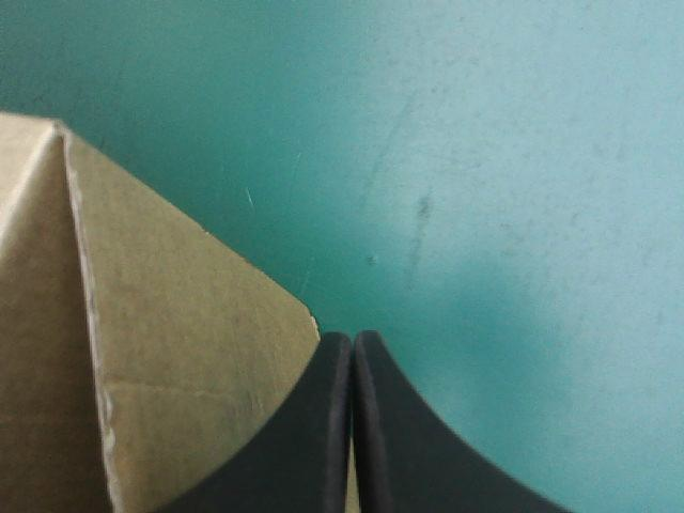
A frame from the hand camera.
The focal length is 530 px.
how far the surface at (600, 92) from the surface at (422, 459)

8.8 inches

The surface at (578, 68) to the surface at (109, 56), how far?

10.1 inches

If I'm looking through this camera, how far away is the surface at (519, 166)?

9.8 inches

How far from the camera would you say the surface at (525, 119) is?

9.9 inches

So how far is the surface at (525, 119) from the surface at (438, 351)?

4.6 inches

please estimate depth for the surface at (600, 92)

9.6 inches

